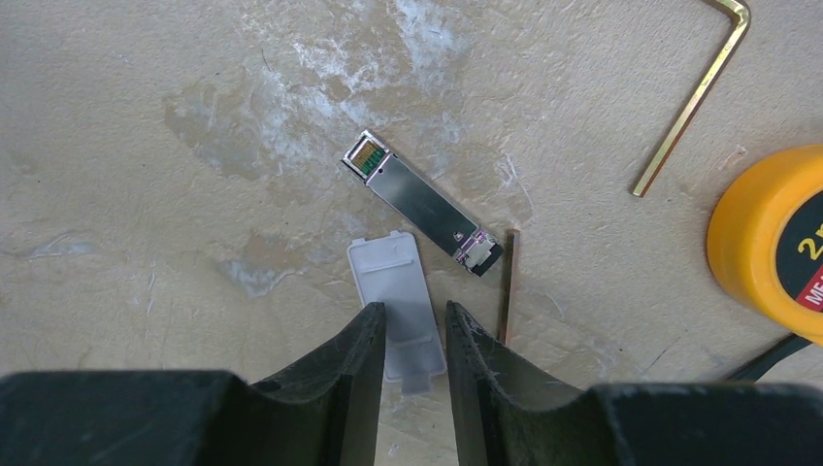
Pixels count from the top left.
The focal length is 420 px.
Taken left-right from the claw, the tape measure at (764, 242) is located 4.0 in to the right.
